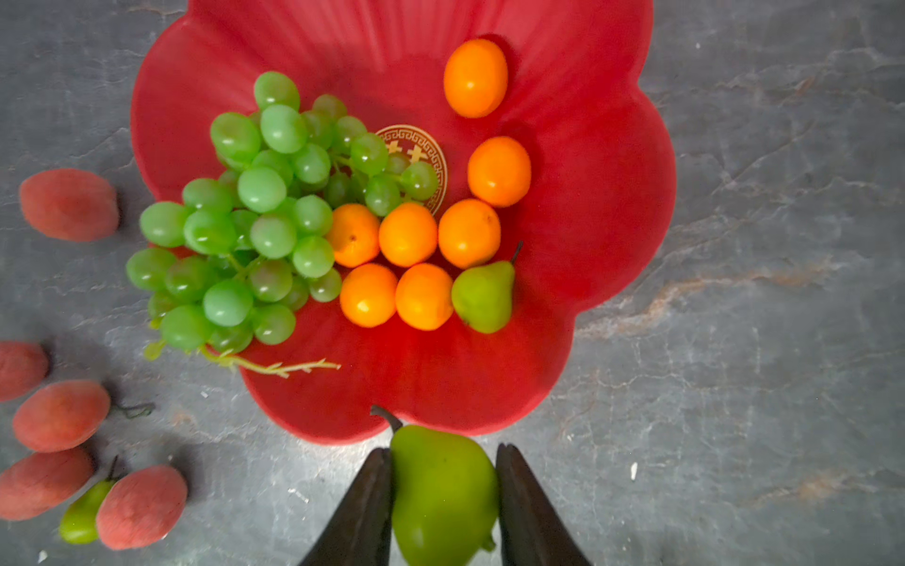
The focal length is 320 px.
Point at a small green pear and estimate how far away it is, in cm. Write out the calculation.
Position in the image: (482, 287)
Endpoints: (455, 280), (512, 289)
Size in the image = √((512 - 455)² + (289 - 280)²) = 58 px
True size ≈ 2.7 cm
Depth = focal length · true size / size in the image = 320 · 2.7 / 58 = 14.9 cm
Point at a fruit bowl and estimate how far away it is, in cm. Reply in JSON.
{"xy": [457, 380], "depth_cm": 15.0}
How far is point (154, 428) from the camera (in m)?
0.23
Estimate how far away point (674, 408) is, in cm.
17.0
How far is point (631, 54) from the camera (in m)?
0.12
